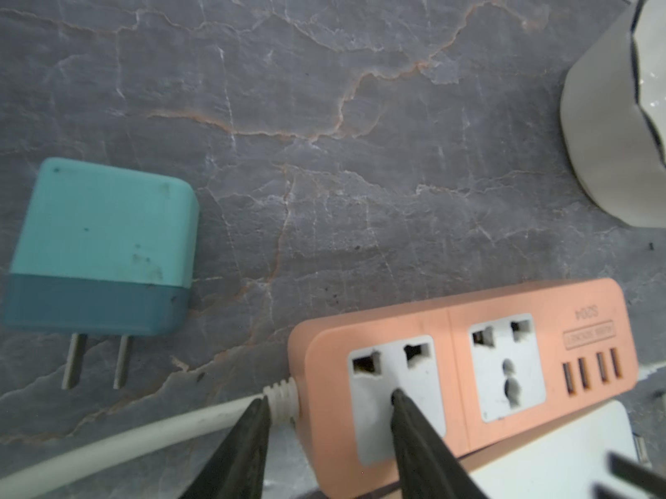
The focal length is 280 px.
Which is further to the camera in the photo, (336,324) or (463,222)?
(463,222)

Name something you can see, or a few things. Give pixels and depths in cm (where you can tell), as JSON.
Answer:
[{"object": "white cord", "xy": [147, 436]}, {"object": "teal plug adapter", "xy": [105, 242], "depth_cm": 7.8}]

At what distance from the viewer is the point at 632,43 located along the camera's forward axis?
14.3 centimetres

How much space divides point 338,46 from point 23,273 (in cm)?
14.9

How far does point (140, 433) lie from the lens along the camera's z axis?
90mm

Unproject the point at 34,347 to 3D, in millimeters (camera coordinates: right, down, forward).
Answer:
(-99, 30, 90)

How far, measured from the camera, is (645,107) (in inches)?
5.53

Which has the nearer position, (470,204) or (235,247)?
(235,247)

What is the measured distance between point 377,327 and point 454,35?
17.0 centimetres

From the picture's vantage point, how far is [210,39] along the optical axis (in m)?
0.122

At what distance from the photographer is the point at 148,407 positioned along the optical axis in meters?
0.097

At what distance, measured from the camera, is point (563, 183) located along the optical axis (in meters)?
0.180

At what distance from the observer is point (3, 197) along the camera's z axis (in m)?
0.093

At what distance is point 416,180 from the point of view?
0.477ft

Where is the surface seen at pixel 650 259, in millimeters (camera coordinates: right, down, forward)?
(221, 6, 197)

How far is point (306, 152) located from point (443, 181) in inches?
2.95

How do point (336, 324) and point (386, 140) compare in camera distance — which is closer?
point (336, 324)

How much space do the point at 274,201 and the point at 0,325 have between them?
0.099 m
